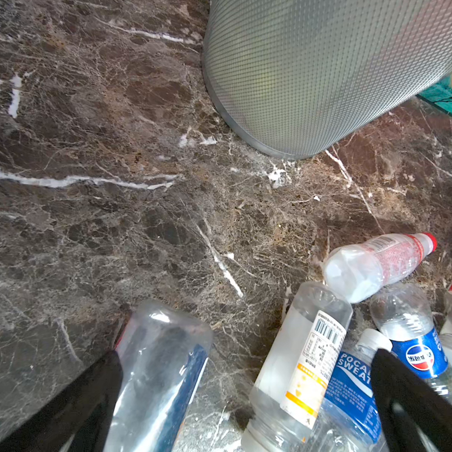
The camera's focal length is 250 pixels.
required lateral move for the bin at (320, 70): right
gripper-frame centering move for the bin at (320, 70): right by 6.1 centimeters / up by 9.5 centimeters
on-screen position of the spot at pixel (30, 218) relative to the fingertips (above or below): above
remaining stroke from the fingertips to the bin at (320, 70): 15.6 centimeters
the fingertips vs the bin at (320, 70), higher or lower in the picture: lower
